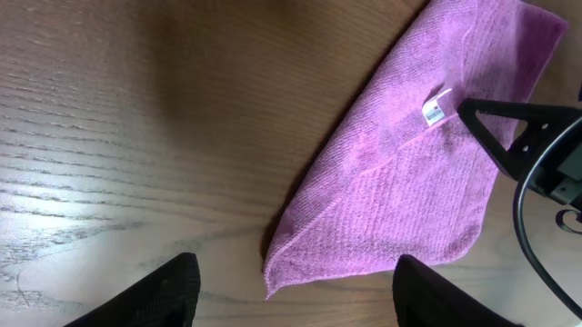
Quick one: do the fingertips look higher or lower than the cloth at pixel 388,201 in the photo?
In the photo, the fingertips appear lower than the cloth at pixel 388,201.

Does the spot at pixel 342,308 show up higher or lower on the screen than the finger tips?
The spot at pixel 342,308 is lower in the image.

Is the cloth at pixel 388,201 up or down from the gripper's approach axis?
Move down.

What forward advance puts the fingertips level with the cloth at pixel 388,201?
Still 0.167 m.

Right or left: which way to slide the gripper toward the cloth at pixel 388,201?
I'm going with right.

